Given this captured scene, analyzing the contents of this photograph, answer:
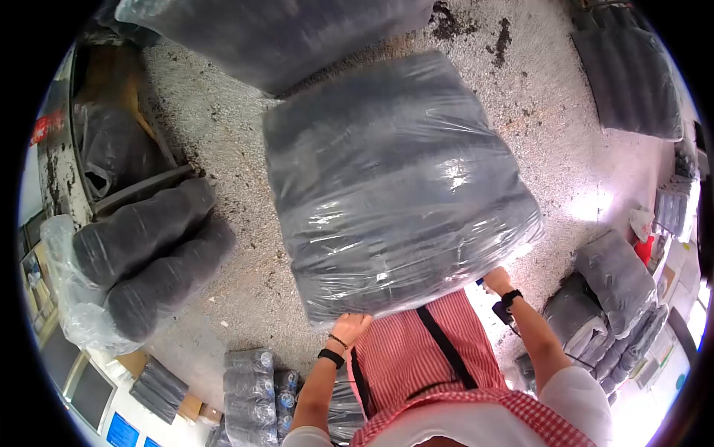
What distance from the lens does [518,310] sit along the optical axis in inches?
16.26

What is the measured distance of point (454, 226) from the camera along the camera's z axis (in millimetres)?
531

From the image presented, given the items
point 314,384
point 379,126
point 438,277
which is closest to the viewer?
point 314,384

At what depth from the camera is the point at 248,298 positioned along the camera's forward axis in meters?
1.25

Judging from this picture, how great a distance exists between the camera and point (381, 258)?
1.800 feet

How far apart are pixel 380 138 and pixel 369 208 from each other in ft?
0.64

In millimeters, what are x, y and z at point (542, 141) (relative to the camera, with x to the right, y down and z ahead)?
(1017, -520, 965)

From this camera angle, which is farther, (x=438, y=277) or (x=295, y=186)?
(x=295, y=186)

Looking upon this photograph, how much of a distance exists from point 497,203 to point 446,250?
7.85 inches

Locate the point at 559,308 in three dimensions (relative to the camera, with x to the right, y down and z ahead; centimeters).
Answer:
(186.1, 74.7, 152.8)

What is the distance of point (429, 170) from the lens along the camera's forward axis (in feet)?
1.83

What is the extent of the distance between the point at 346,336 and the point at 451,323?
0.922ft

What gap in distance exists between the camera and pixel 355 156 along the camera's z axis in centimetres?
58.4

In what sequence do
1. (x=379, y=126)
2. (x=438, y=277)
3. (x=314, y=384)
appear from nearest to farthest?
(x=314, y=384) < (x=438, y=277) < (x=379, y=126)

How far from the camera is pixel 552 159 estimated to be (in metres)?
1.01

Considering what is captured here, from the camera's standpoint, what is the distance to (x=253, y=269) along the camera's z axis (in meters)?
1.17

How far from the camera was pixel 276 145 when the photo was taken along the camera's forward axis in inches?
25.19

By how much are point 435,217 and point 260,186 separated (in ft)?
2.71

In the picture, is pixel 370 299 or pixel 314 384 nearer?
pixel 314 384

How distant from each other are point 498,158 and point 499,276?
337 mm

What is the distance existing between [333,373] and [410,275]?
298 mm

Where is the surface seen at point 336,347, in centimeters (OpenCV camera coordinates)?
(-7.5, 28.6, 50.8)

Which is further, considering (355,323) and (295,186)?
(295,186)
